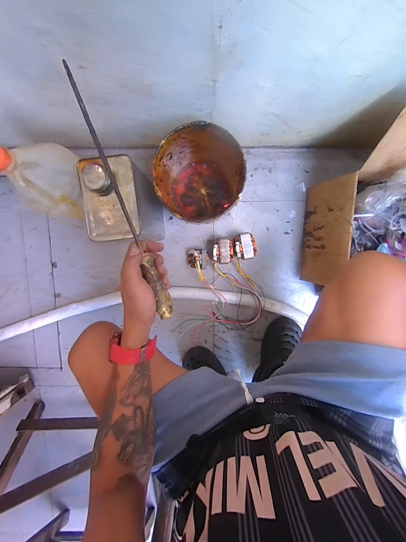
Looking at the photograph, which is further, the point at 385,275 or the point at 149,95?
the point at 149,95

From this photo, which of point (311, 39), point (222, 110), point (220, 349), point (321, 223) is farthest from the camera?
point (220, 349)

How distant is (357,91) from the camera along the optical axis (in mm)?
398

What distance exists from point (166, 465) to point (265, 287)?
49.1cm

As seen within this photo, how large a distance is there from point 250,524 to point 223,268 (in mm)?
528

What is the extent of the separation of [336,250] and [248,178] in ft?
1.035

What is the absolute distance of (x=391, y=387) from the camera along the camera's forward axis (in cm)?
32.2

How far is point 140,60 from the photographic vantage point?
334 mm

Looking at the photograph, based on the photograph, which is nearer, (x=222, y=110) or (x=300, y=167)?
(x=222, y=110)

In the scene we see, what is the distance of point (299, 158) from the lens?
0.623 metres

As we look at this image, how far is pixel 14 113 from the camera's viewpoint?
47.0cm

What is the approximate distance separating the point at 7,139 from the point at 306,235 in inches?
33.10

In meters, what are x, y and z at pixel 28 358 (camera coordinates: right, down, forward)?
(-0.611, 0.304, 0.743)

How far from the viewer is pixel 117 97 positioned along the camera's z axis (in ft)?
1.344

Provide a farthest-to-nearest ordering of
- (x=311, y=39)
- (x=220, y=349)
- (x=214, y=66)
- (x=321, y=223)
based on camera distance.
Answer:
(x=220, y=349), (x=321, y=223), (x=214, y=66), (x=311, y=39)

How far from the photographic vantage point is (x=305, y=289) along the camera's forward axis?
669 millimetres

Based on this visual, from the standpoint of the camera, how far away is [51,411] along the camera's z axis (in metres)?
0.758

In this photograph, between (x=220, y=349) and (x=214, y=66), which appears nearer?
(x=214, y=66)

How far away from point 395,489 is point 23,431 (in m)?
0.937

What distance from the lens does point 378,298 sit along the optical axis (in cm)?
33.0

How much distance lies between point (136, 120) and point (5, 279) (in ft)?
2.177

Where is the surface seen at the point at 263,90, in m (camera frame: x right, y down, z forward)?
(0.112, -0.336, 0.395)

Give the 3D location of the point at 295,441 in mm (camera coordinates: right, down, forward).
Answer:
(106, 196, 245)
